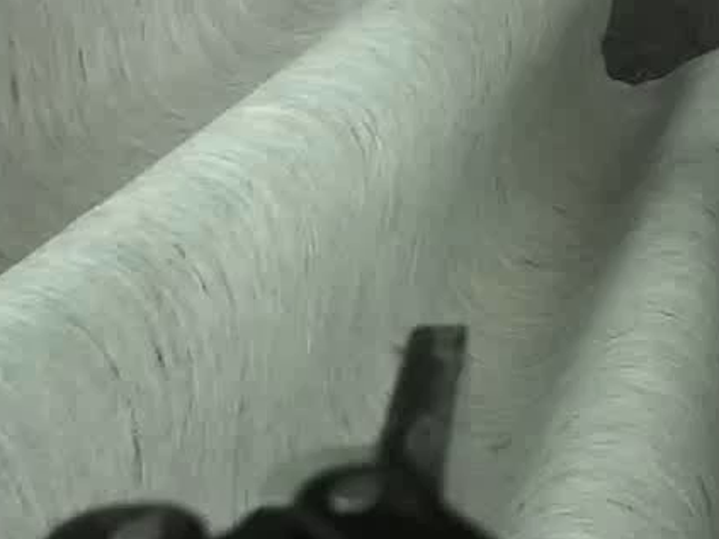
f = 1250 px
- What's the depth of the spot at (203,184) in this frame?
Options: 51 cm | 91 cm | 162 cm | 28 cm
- 51 cm
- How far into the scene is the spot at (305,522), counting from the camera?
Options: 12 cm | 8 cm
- 12 cm
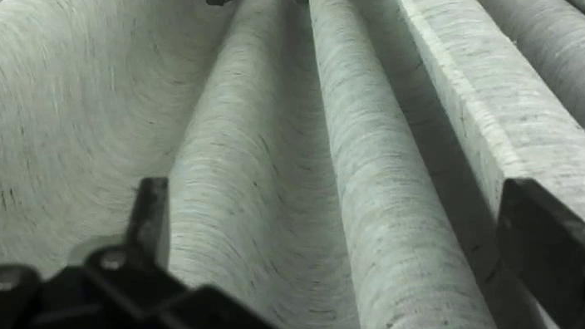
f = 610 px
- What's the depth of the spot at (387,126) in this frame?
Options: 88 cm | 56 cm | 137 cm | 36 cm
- 36 cm
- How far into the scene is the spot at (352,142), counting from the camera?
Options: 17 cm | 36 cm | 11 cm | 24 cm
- 36 cm
